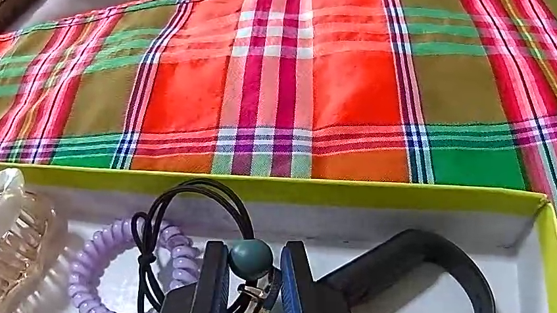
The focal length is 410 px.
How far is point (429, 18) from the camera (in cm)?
20.3
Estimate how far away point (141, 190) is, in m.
0.146
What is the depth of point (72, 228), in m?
0.166
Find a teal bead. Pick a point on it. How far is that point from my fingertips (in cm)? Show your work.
Where the fingertips would meet: at (254, 265), depth ~ 12.9 cm
Teal bead: at (248, 256), depth ~ 11.8 cm
Ahead = object depth - fingertip depth = 11.8 - 12.9 = -1.1 cm
Right of the fingertips ~ -0.2 cm
Down from the fingertips ~ -0.6 cm
Distance = sqrt(ahead**2 + right**2 + down**2) = sqrt((-1.1)**2 + (-0.2)**2 + (-0.6)**2) = 1.3 cm
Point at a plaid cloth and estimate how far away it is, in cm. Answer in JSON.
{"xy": [412, 78], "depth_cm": 18.1}
